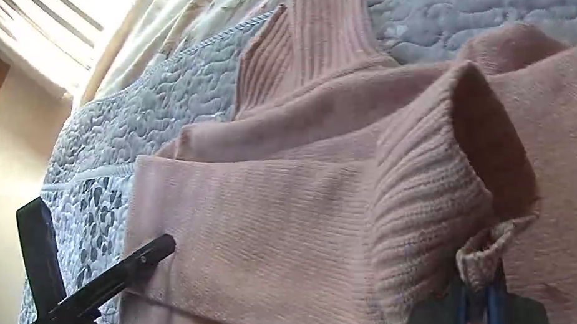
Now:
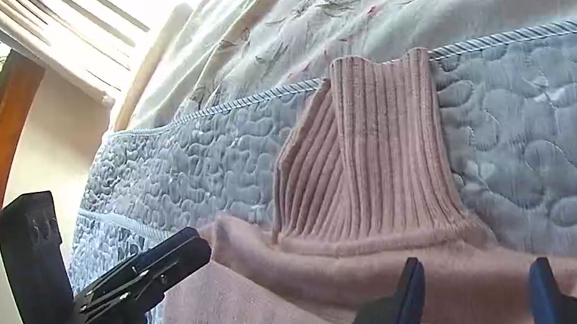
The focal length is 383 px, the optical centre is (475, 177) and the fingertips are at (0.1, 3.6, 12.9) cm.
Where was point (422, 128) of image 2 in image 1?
[354, 13]
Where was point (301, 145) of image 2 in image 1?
[260, 45]
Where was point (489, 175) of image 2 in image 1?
[402, 32]
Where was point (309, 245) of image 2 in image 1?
[262, 108]
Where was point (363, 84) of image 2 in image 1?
out of view
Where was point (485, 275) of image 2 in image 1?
[396, 76]
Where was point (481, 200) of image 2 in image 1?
[396, 49]
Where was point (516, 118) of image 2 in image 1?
out of view
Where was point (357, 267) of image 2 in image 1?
[300, 101]
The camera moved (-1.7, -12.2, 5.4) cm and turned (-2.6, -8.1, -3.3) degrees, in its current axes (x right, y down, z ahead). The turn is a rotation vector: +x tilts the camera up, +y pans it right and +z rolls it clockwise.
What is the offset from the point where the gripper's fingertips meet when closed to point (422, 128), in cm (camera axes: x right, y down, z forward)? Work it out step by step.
Same point in image 1: (354, 13)
Lens distortion: too large to triangulate
Depth ≈ 23.5 cm
Right of the camera = (x − centre x) × depth ÷ focal length = (422 − 475) × 23.5 ÷ 383 = -3.3 cm
Down from the camera = (y − centre y) × depth ÷ focal length = (128 − 177) × 23.5 ÷ 383 = -3.0 cm
Offset = (right, down, depth) − fingertips = (-3.3, -3.0, 23.5) − (0.1, 3.6, 12.9) = (-3.4, -6.6, 10.6) cm
If I closed now, would that point be between the fingertips? no
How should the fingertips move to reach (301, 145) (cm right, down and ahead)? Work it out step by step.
Same point in image 1: (260, 45)
Lens distortion: too large to triangulate
Depth ≈ 25.9 cm
Right of the camera ≈ -12.7 cm
Down from the camera ≈ -2.3 cm
Offset = (right, down, depth) − fingertips = (-12.7, -2.3, 25.9) − (0.1, 3.6, 12.9) = (-12.8, -5.9, 13.0) cm
If I closed now, would that point be between the fingertips? no
